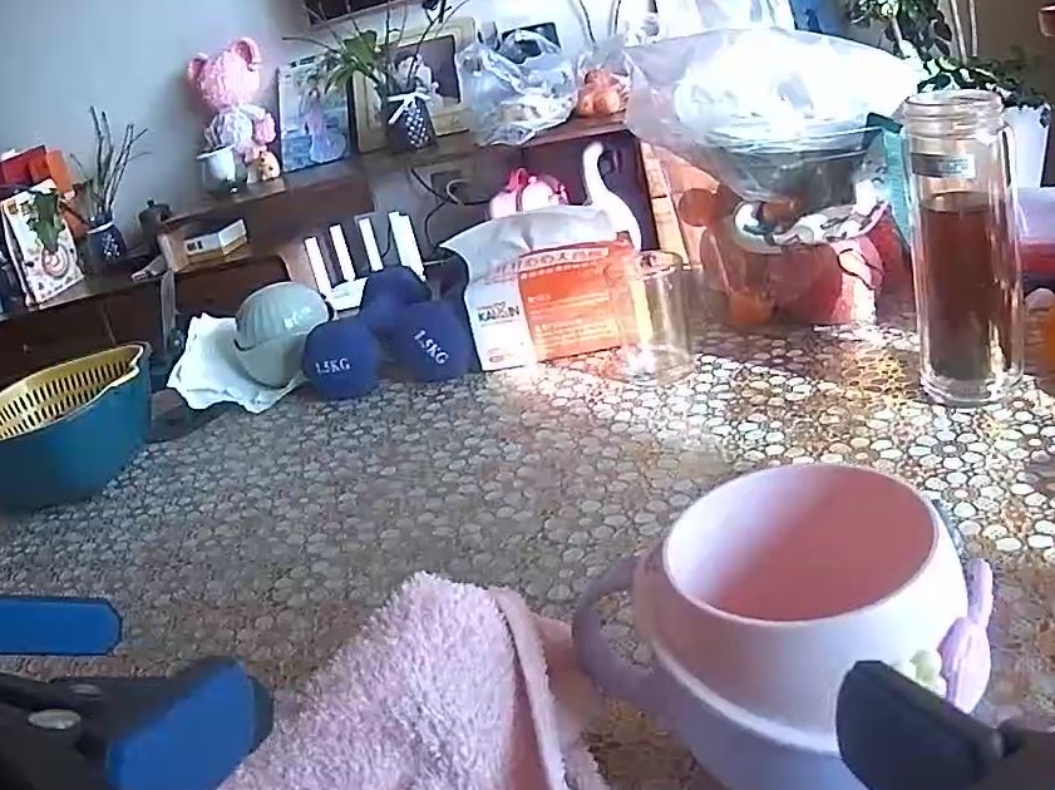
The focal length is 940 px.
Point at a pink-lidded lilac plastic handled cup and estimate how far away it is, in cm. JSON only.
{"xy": [807, 635], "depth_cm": 23.0}
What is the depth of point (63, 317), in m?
2.232
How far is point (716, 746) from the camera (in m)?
0.254
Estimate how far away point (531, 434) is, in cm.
59.6
